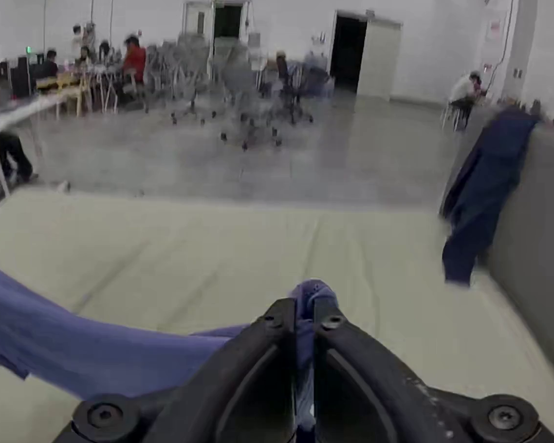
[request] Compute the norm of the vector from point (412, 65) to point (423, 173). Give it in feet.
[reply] about 16.6 ft
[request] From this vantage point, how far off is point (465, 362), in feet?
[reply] about 1.6 ft
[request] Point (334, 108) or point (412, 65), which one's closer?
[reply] point (334, 108)
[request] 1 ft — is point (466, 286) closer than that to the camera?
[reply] no
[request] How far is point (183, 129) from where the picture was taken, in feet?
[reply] about 10.2 ft
